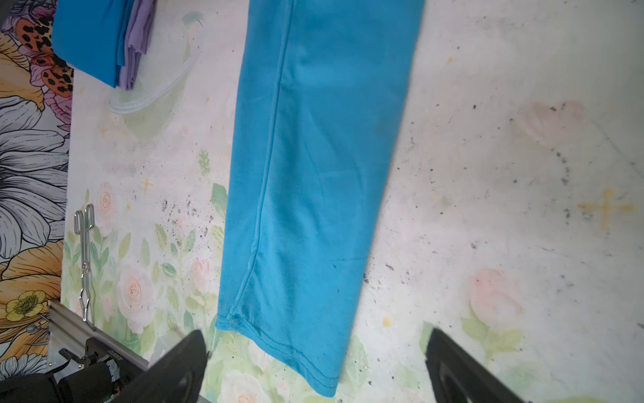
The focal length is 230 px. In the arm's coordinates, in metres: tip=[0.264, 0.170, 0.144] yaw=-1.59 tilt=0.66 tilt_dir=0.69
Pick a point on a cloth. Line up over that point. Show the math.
Cloth: pixel (329, 52)
Where the gripper would land: (378, 270)
Offset right in the image ≈ -0.046 m
Offset up in the image ≈ 0.210 m
Image right, in the arm's axes = (cos(yaw), sin(yaw)) = (cos(-1.59), sin(-1.59)) = (-0.019, -1.000)
Image up, in the arm's axes = (-sin(yaw), cos(yaw)) = (1.000, -0.019)
Move = offset right * image right + offset up * image up = -0.046 * (-0.019, -1.000) + 0.210 * (1.000, -0.019) = (0.211, 0.042) m
Target = tip + move = (0.264, 0.170) + (0.211, 0.042) = (0.475, 0.212) m
Distance to move = sqrt(0.211^2 + 0.042^2) = 0.215 m
Lined up to begin with (within 0.02 m)? 0.215 >= 0.02, so no
